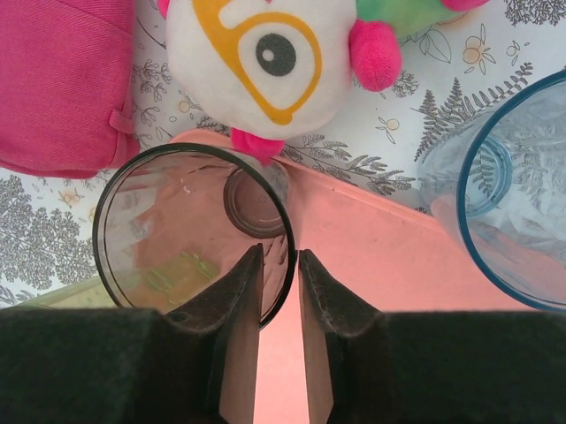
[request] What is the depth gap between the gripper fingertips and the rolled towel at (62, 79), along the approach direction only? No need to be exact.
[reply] 5 inches
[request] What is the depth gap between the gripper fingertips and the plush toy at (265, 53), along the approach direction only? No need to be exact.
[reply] 4 inches
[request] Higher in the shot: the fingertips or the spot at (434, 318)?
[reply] the fingertips
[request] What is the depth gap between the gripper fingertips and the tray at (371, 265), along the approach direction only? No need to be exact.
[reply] 2 inches
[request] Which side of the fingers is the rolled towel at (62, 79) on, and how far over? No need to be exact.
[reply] left: 6 inches
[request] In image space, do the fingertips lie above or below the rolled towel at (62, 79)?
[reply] below
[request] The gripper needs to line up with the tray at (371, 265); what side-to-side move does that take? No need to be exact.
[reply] right: 3 inches
